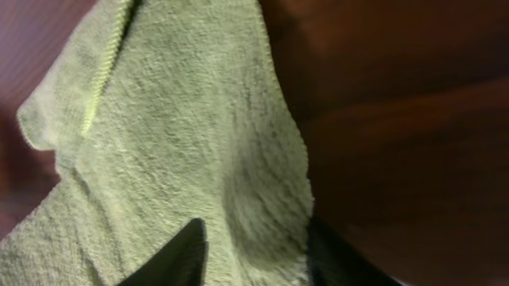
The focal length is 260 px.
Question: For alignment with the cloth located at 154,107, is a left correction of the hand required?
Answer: Yes

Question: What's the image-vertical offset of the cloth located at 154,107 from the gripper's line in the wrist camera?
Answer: Should be 3.8 centimeters up.

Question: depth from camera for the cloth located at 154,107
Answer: Somewhere near 11.2 centimeters.

